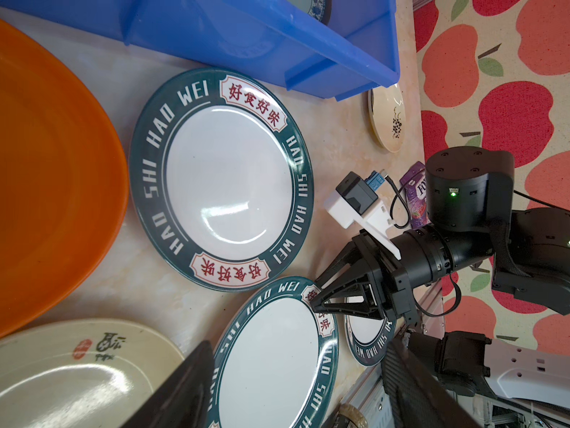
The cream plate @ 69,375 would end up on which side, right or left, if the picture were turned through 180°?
right
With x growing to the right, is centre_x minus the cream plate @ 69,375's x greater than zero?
yes
